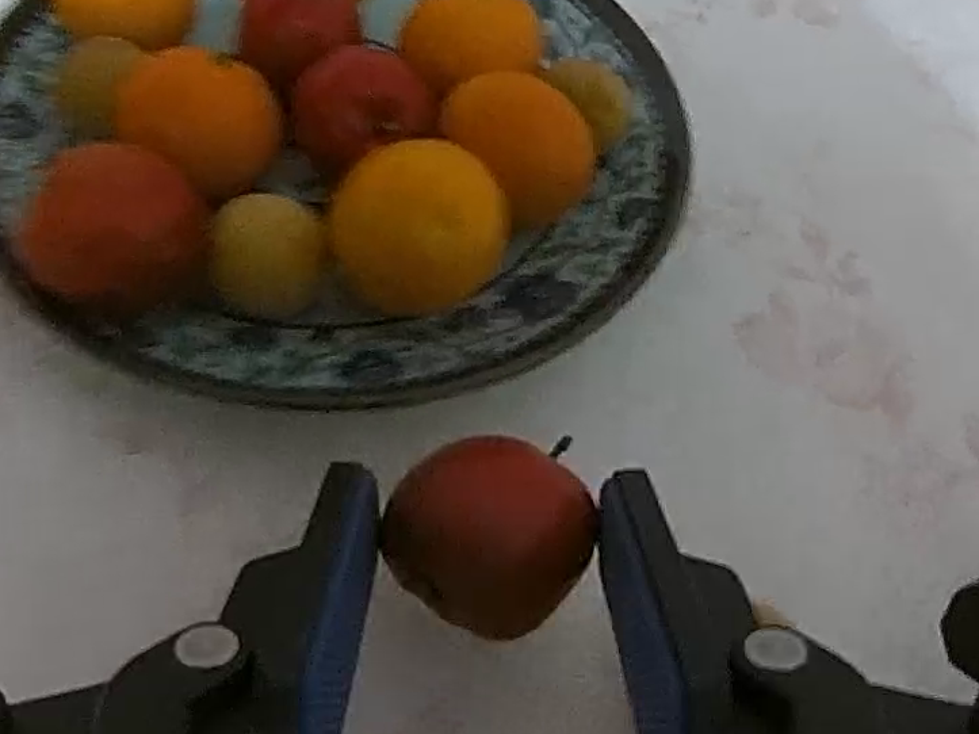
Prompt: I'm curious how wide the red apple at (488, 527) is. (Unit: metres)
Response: In reality, the red apple at (488, 527) is 0.028 m wide.

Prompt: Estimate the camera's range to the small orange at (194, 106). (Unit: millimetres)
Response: The z-distance from the camera to the small orange at (194, 106) is 153 mm.

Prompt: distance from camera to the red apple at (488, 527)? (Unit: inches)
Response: The estimated depth of the red apple at (488, 527) from the camera is 4.3 in.

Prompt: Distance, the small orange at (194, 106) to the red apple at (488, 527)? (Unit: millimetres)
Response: Measured point to point, the small orange at (194, 106) and the red apple at (488, 527) are 98 mm apart.

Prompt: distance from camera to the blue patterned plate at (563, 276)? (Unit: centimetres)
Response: From the viewpoint of this photo, the blue patterned plate at (563, 276) is 17.2 cm away.

